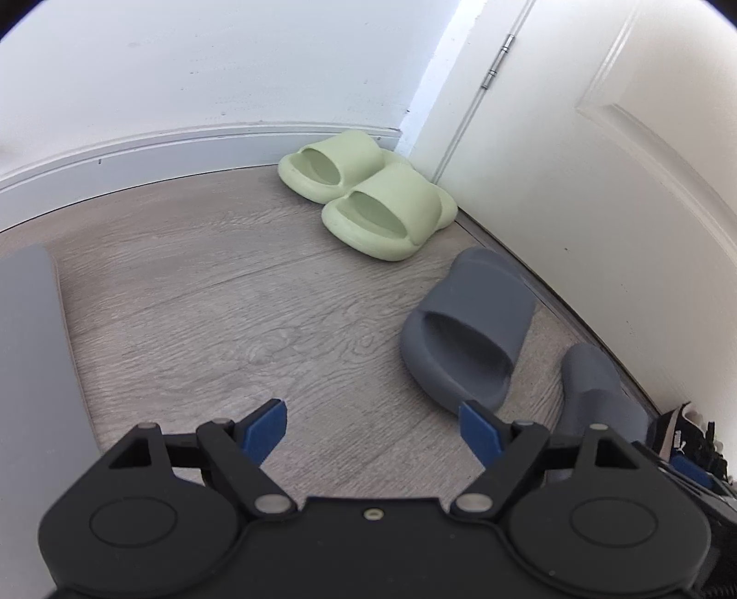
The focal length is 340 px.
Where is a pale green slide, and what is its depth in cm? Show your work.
Position in the image: (390, 213)
Endpoints: (363, 181), (418, 248)
Apparent span = √((418 - 363)² + (248 - 181)²) = 87 px
Real span ≈ 10.3 cm
Depth = focal length · real span / apparent span = 340 · 10.3 / 87 = 40.3 cm
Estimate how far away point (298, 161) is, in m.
0.412
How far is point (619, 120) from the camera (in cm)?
31.5
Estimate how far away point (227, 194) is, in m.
0.366
